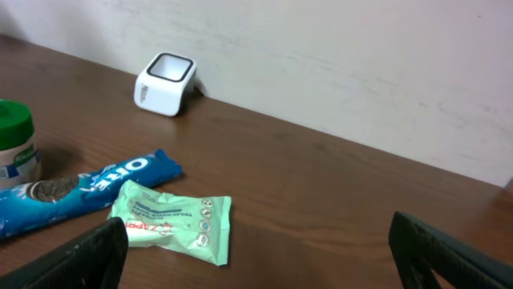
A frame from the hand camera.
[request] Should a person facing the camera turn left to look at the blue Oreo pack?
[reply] No.
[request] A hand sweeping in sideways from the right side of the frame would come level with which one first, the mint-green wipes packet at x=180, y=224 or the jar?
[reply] The mint-green wipes packet.
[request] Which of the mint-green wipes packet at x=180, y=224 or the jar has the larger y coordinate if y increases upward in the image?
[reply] The jar.
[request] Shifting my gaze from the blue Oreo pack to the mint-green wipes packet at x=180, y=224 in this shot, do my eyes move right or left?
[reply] Right.
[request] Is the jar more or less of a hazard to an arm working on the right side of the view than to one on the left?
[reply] Less.
